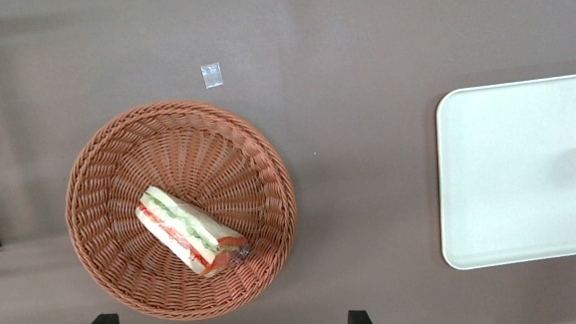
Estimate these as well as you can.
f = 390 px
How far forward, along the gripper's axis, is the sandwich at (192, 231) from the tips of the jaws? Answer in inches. around 11.3 in
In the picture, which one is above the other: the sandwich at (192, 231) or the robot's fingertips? the sandwich at (192, 231)
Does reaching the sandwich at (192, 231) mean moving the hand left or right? left
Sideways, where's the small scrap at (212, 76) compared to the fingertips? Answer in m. left by 0.050 m
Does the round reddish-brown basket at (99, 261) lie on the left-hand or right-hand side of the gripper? left
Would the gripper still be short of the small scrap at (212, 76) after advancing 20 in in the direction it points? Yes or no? no
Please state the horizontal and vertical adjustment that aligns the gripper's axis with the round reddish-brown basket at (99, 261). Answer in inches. left by 8.0 in, down by 4.7 in
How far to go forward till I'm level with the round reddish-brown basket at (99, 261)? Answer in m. around 0.340 m
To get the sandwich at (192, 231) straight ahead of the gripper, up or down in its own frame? down
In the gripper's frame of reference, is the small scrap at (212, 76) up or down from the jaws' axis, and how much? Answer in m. up by 0.126 m
